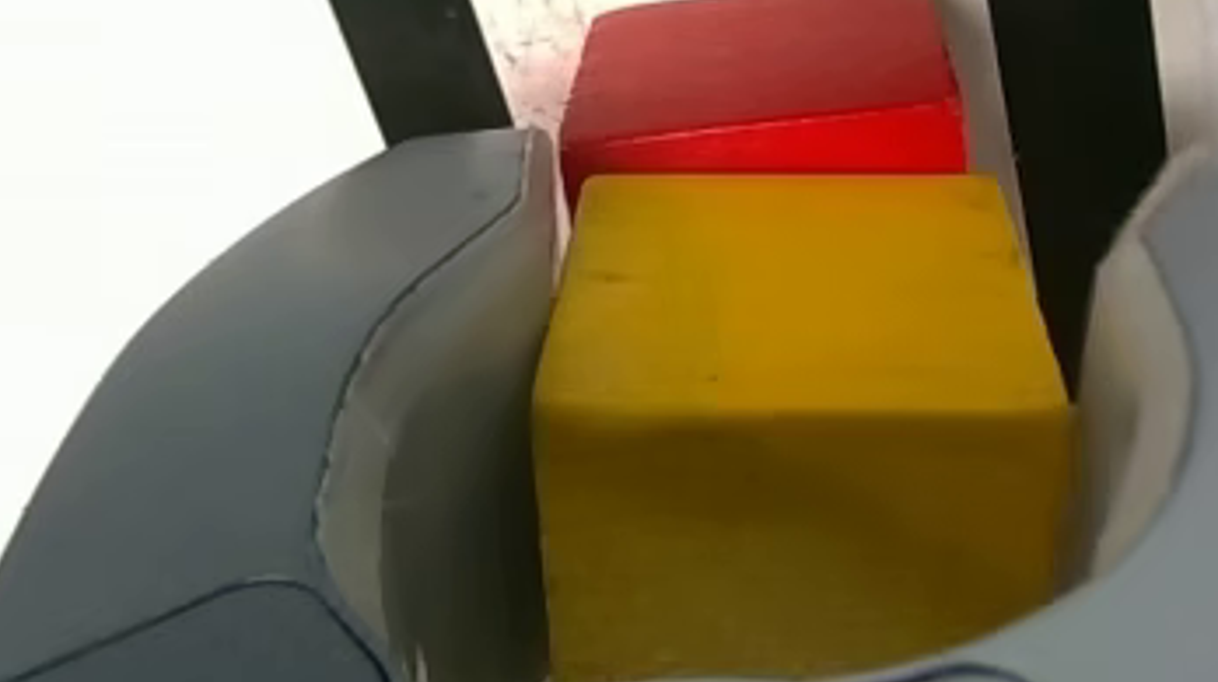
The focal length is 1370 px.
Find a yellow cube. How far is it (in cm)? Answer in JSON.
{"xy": [803, 410], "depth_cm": 10.4}
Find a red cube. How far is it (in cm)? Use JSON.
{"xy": [803, 78], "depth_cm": 14.2}
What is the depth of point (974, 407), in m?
0.102
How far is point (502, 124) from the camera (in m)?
0.181
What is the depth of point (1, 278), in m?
0.206
